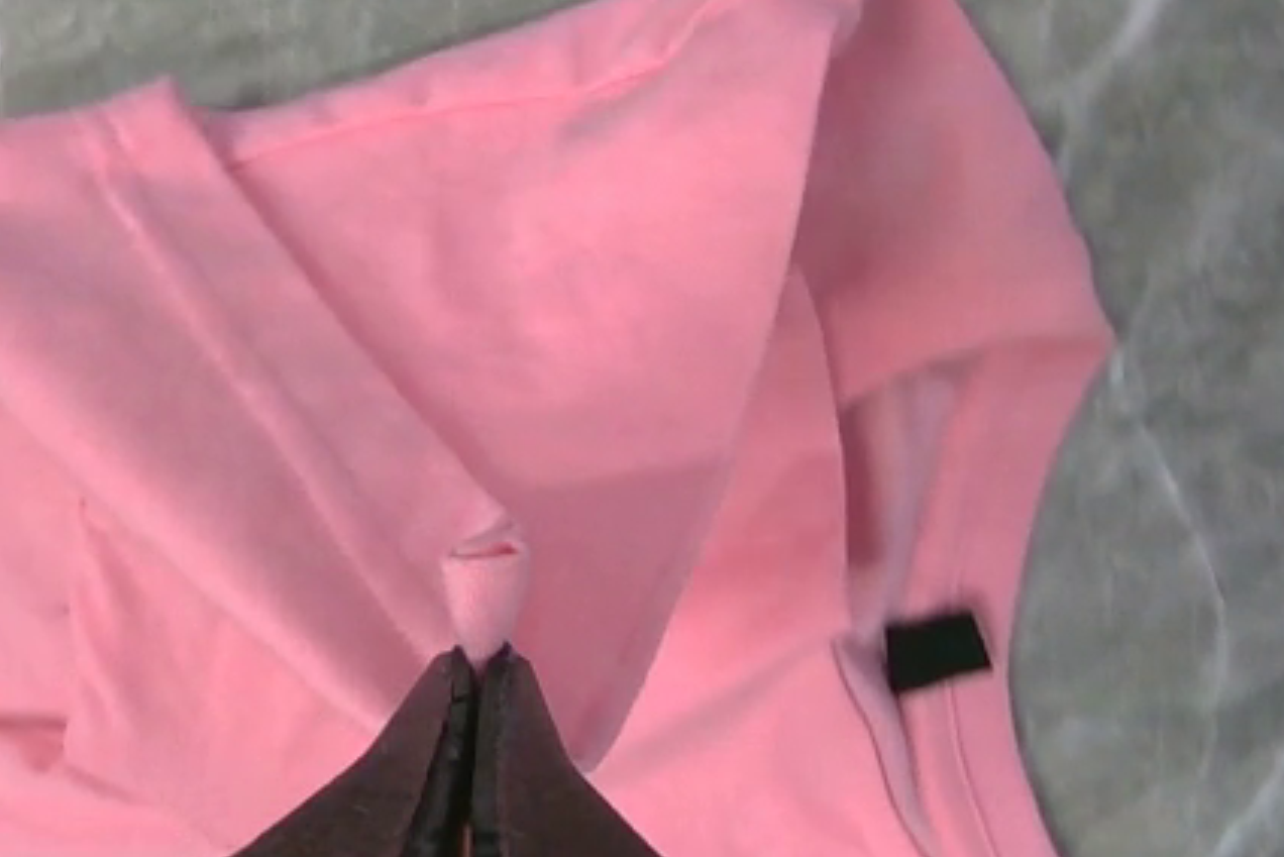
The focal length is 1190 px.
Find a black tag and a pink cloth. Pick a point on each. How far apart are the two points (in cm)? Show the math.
Black tag: at (928, 649), depth ≈ 25.2 cm
Pink cloth: at (25, 483), depth ≈ 27.4 cm
Gap in the image plane ≈ 20.4 cm
Depth gap = 27.4 − 25.2 = 2.2 cm
Total distance = √(gap in the image plane² + depth gap²) = √(20.4² + 2.2²) = 20.5 cm
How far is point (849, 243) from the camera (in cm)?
23.1
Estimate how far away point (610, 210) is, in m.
0.238
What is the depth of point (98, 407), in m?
0.249
